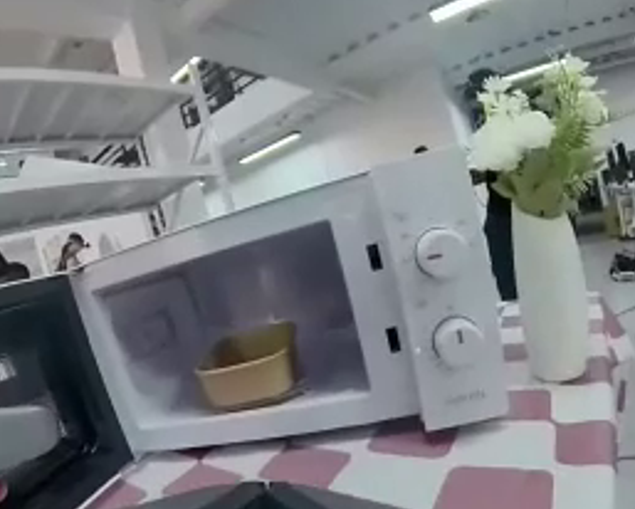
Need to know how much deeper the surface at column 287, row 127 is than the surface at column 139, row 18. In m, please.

3.08 metres

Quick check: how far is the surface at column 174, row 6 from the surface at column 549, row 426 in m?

3.16 metres

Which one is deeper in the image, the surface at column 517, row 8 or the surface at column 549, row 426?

The surface at column 517, row 8

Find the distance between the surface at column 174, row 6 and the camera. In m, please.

2.42 metres

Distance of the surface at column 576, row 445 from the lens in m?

0.25 metres

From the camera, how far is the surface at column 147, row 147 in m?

2.07 metres

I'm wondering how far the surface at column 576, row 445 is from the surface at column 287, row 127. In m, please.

5.33 metres

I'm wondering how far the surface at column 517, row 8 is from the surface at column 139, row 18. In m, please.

3.75 metres

